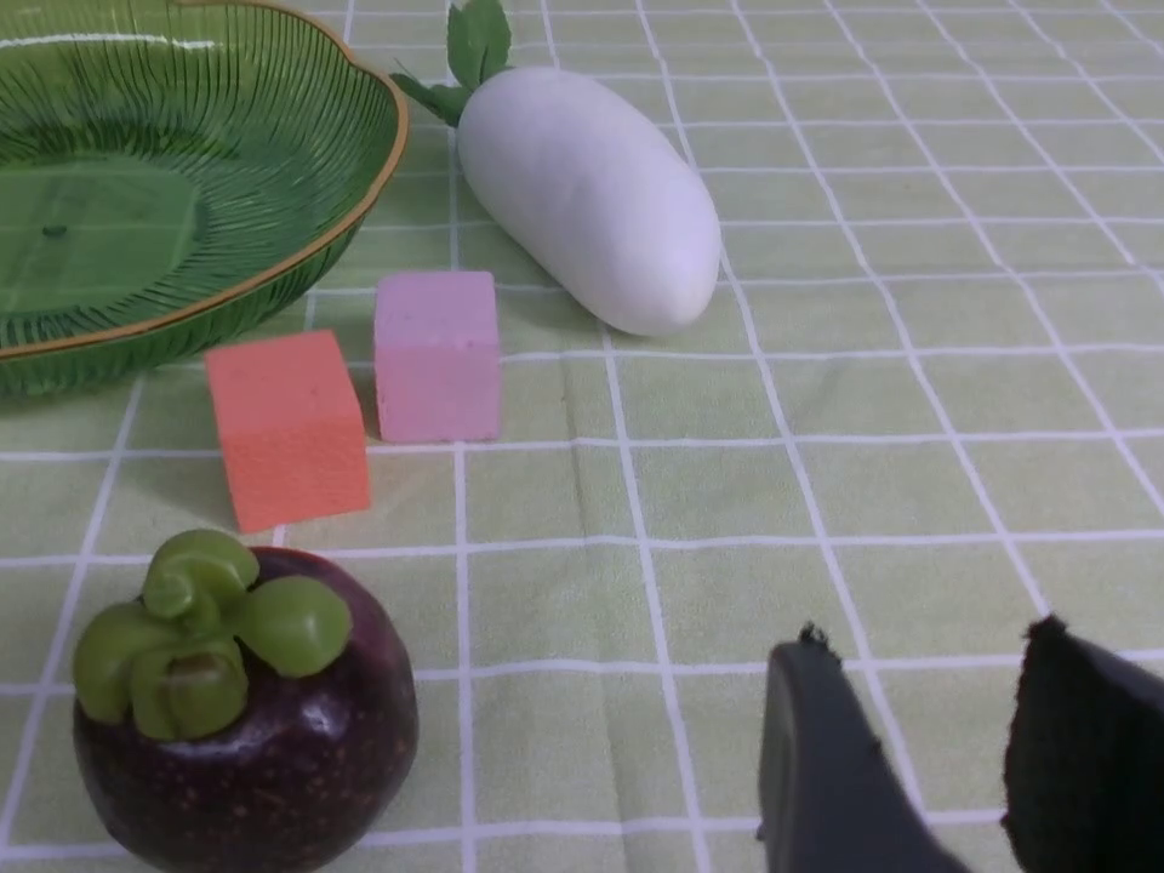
Input: Would the matte pink-red cube at (434, 313) have to shift right in the image to move horizontally toward the mangosteen? Return JSON.
Output: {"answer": "no"}
Input: If the two were slid sideways, each keeping its distance from the camera, until they overlapped in the picture, which of the mangosteen or the matte pink-red cube at (434, 313) would be partly hidden? Return JSON.
Output: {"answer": "the matte pink-red cube"}
Input: Moving straight at a fixed speed, which of the matte pink-red cube at (434, 313) or the mangosteen would take the camera more seconds to touch? Return JSON.
Output: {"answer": "the matte pink-red cube"}
Input: Suppose someone rolled the matte pink-red cube at (434, 313) directly at the mangosteen. Would it head toward the left or right of the photo? Return JSON.
Output: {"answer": "left"}
